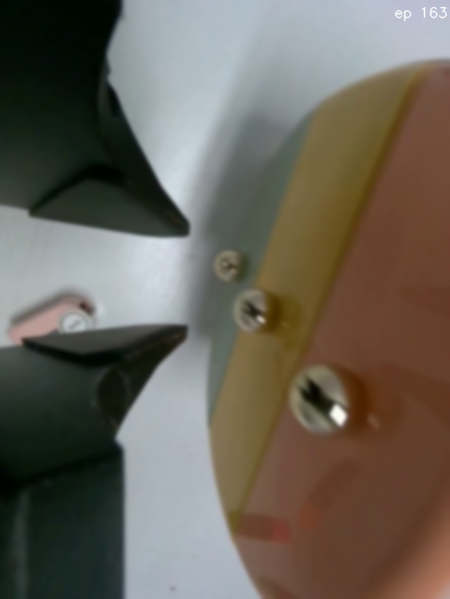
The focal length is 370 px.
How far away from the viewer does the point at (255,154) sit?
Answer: Approx. 29.1 centimetres.
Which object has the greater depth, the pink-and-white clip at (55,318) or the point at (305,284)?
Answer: The pink-and-white clip at (55,318).
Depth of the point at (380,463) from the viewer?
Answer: Approx. 10.6 centimetres.
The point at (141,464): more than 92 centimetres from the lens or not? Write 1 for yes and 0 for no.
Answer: 0
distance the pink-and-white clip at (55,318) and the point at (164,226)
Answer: Approx. 19.2 centimetres.
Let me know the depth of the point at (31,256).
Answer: Approx. 28.9 centimetres.
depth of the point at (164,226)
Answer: Approx. 13.2 centimetres.
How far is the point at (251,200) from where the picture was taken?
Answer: Approx. 30.2 centimetres.
